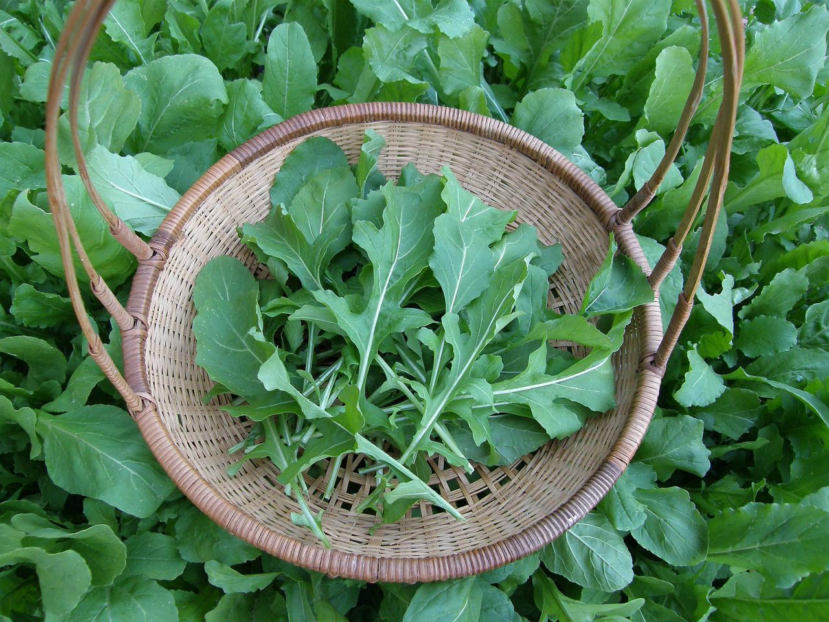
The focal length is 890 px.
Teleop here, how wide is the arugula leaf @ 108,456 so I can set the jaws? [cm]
I'd estimate 5.3 cm.
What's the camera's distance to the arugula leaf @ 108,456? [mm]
526 mm or so.
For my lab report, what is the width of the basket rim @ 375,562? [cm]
Best guess: 30.2 cm.
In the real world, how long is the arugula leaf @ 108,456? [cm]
It's about 8.9 cm long.
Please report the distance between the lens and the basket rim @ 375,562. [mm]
It's about 469 mm away.
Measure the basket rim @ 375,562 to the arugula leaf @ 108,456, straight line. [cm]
Around 17.7 cm, point to point.
